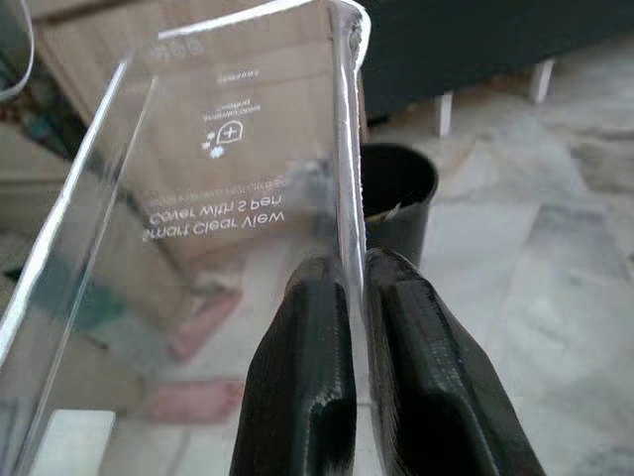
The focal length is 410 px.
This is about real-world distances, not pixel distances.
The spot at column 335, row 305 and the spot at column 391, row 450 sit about 0.026 metres from each other.
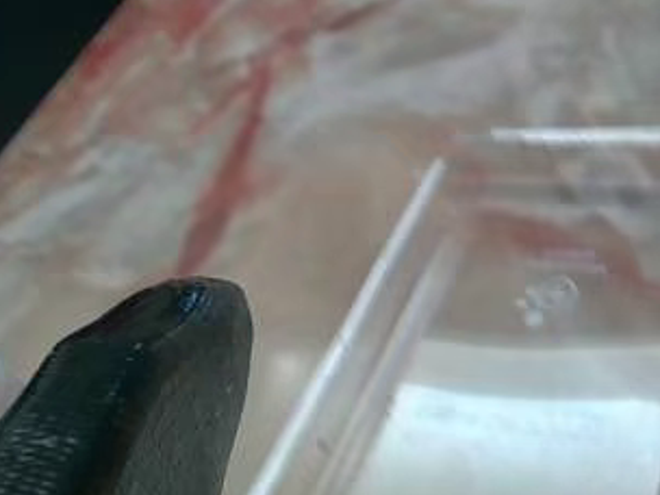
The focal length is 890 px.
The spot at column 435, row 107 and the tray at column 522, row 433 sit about 0.157 metres from each other.
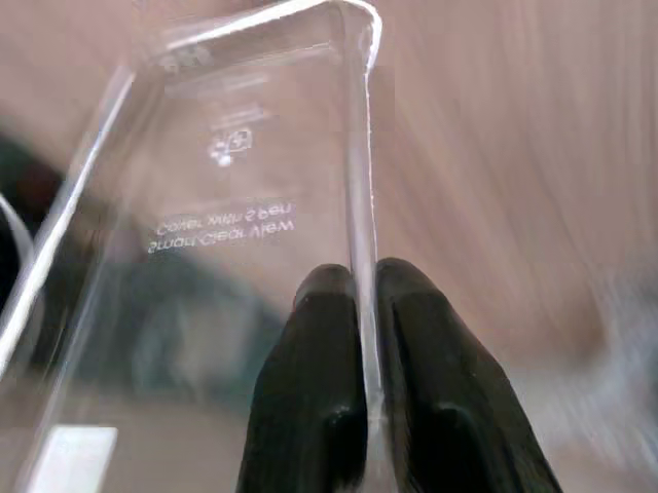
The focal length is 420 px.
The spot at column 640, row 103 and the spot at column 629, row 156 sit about 0.055 metres from each other.
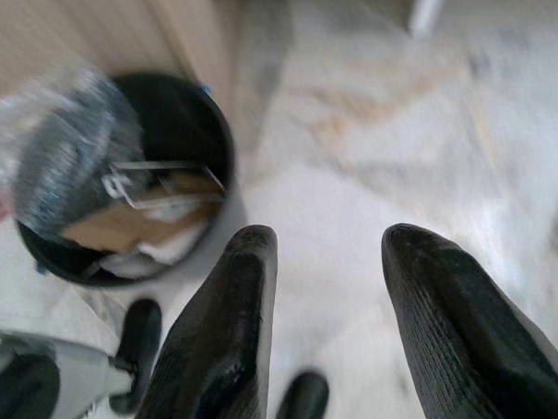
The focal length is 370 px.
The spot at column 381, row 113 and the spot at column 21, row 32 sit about 0.608 metres from each other.
